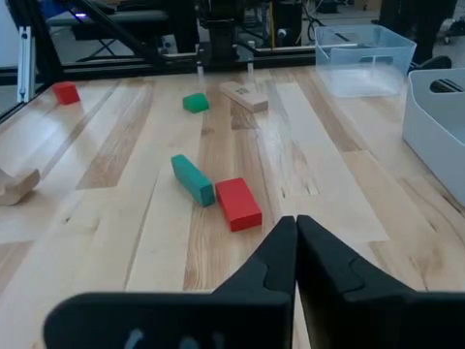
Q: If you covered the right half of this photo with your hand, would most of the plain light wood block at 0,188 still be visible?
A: yes
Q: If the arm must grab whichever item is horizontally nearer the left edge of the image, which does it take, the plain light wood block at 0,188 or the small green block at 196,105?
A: the plain light wood block
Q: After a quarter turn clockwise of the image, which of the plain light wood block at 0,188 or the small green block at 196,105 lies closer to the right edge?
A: the small green block
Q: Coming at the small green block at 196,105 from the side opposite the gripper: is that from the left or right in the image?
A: left
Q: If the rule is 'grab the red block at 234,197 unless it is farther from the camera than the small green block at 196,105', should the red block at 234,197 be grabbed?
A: yes
